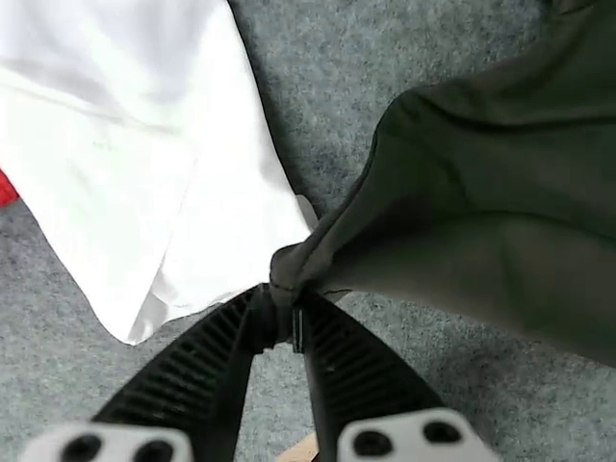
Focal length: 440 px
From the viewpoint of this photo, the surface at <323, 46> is 20 centimetres away.
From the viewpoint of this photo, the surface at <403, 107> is 20 centimetres away.
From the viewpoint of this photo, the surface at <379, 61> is 20 centimetres away.
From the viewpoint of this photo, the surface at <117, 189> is 20 centimetres away.
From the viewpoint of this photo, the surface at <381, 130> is 20 centimetres away.
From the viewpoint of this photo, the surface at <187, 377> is 9 centimetres away.
